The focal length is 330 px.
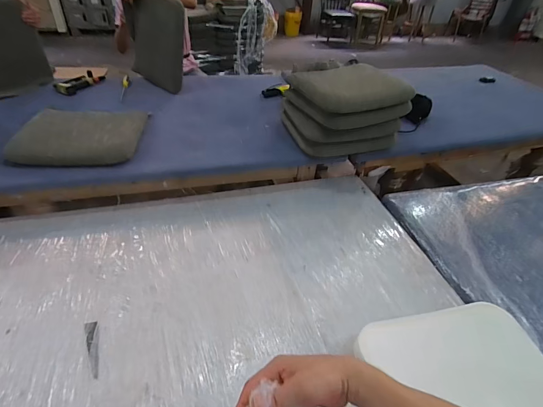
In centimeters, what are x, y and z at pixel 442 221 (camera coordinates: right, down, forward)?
(68.1, 7.0, 130.0)

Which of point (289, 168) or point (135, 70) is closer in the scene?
point (289, 168)

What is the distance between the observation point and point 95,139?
1214mm

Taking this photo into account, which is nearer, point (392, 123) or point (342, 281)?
point (342, 281)

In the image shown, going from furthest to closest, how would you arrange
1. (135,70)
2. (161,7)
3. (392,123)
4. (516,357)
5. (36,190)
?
1. (135,70)
2. (161,7)
3. (392,123)
4. (36,190)
5. (516,357)

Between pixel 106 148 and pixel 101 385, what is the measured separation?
79.6cm

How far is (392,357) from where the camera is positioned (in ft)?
3.02

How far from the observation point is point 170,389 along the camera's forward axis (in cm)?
78.0

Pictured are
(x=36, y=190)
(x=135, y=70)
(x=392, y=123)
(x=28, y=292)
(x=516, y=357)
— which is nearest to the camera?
(x=516, y=357)

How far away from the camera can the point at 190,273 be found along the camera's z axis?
104.5 cm

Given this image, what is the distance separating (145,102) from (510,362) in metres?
1.75

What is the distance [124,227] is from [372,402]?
1.01m

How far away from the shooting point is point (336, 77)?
1387 millimetres

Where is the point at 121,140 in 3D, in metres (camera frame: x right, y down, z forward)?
(-0.562, -0.236, 1.218)

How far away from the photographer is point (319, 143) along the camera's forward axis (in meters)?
1.34

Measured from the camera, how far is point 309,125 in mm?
1335

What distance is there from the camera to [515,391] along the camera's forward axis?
84.2 centimetres

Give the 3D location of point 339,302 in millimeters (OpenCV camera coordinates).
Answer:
(207, 304, 995)

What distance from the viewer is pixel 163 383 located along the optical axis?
79.0 centimetres

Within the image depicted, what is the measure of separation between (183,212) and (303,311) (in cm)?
58.8

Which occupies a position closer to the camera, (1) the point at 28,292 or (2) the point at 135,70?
(1) the point at 28,292

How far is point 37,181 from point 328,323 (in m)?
1.15

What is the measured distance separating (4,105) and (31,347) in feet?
3.79
